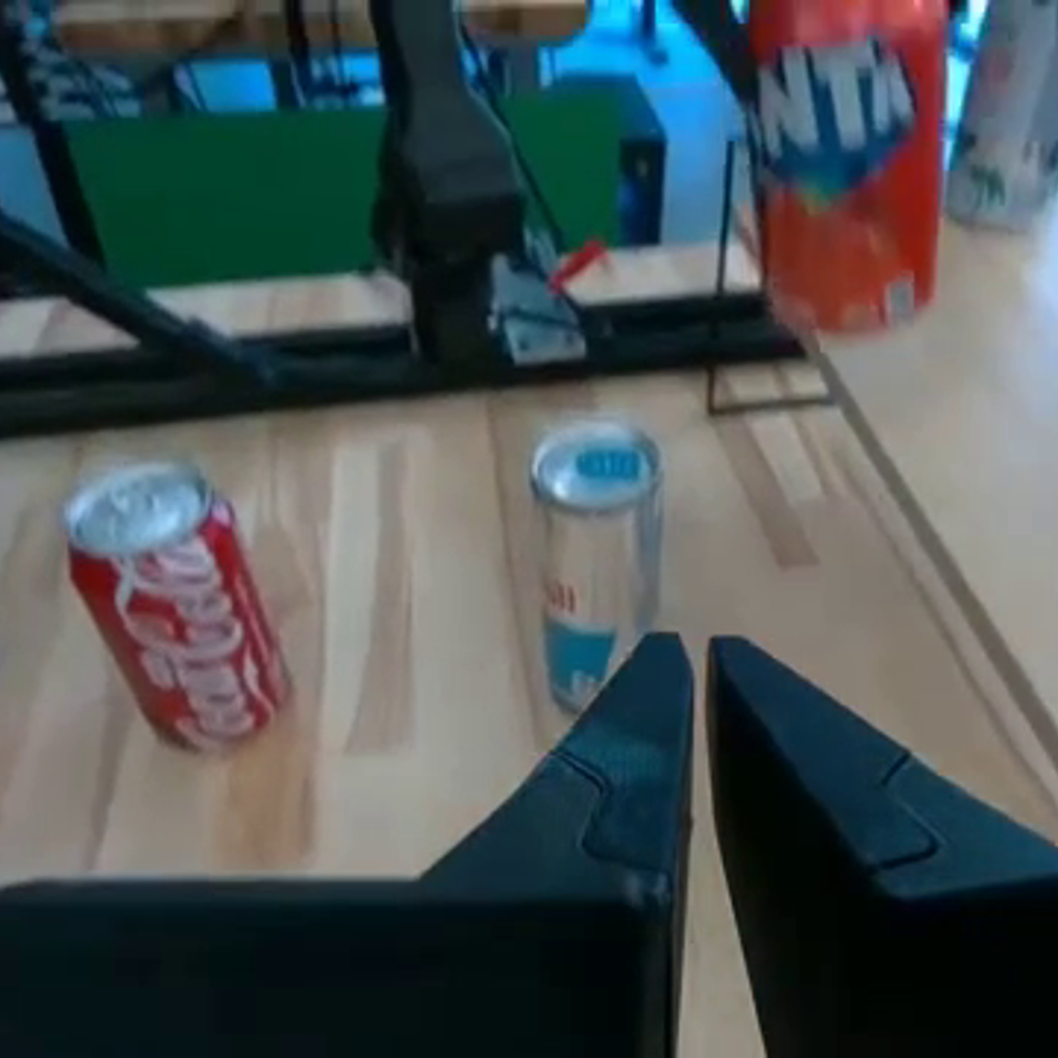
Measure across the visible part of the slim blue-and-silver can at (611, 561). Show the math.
Actual size ≈ 4.8 cm
Opposite edges: (540, 567), (661, 558)
Size in the image = √((661 - 540)² + (567 - 558)²) = 121 px
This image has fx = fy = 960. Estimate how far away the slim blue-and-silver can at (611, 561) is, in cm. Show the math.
Distance from the camera = focal length · actual size / size in the image = 960 · 4.8 / 121 = 38.1 cm
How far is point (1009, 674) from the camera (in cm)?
28.8
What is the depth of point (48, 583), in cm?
51.1
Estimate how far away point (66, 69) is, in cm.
153.0
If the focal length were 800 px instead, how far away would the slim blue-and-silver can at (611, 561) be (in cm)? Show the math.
Distance from the camera = focal length · actual size / size in the image = 800 · 4.8 / 121 = 31.7 cm
